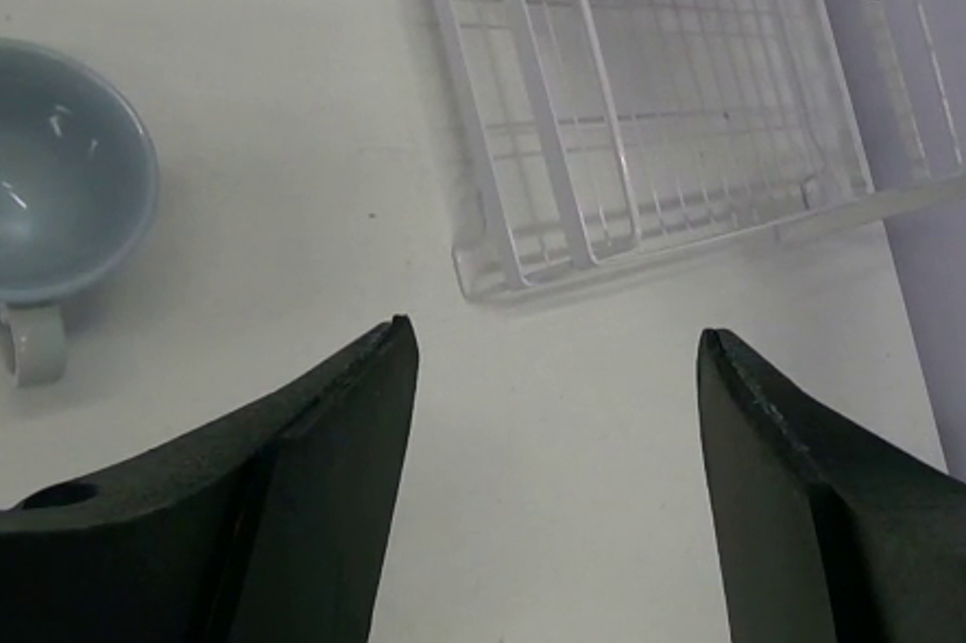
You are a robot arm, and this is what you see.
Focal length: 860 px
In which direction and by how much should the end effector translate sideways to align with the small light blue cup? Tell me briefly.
Close to 21.4 cm to the left.
